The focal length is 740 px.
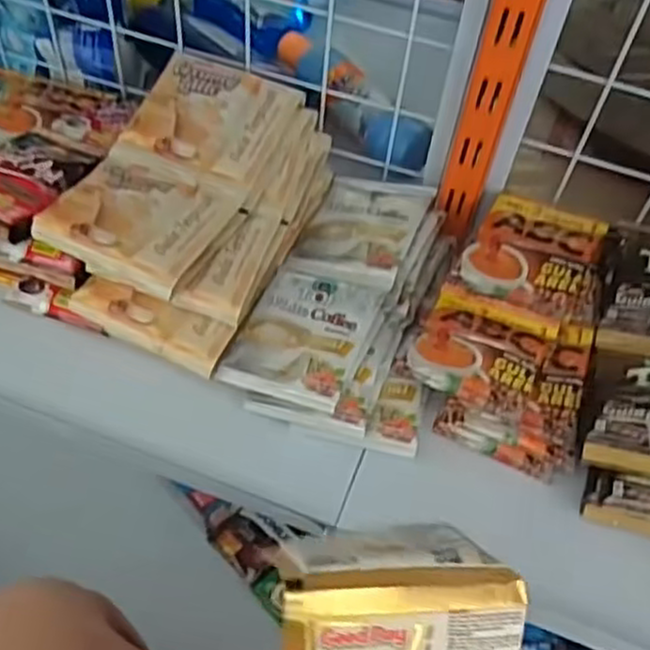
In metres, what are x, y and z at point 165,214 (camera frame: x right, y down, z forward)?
(-0.111, -0.076, 0.512)

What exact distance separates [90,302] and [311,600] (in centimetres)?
32.0

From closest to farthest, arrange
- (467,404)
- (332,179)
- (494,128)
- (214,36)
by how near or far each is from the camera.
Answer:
1. (467,404)
2. (494,128)
3. (332,179)
4. (214,36)

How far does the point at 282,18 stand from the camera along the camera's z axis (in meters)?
0.730

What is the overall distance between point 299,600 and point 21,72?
23.44 inches

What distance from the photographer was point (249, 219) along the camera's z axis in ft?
1.760

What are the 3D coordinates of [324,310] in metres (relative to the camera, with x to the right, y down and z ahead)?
(0.000, -0.010, 0.510)

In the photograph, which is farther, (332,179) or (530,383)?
(332,179)

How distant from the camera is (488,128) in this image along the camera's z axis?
529 mm

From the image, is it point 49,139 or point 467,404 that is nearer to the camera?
point 467,404

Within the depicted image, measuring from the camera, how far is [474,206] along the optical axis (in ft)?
1.940

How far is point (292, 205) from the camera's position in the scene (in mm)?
565

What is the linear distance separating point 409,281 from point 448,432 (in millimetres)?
116

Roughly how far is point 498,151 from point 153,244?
266 mm

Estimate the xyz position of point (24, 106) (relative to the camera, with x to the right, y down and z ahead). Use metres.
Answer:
(-0.254, -0.185, 0.624)

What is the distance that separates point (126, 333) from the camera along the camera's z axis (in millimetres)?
498

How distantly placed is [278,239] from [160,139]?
0.117 meters

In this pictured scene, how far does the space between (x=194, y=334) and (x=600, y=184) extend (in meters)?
0.321

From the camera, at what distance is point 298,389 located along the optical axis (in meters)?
0.478

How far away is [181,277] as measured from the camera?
48.3 cm

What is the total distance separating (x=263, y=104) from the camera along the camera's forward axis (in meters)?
0.566

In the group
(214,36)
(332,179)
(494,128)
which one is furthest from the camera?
(214,36)

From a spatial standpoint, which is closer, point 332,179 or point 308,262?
point 308,262
